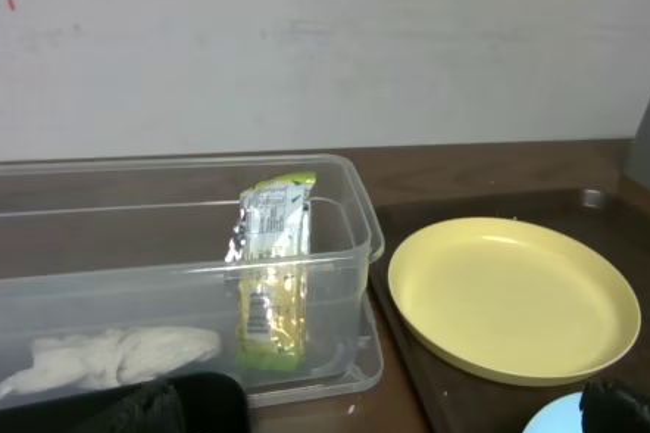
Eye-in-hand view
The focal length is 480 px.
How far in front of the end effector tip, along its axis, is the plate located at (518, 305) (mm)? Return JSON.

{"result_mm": 233}

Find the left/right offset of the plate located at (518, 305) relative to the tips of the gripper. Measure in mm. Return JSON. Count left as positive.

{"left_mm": -106}

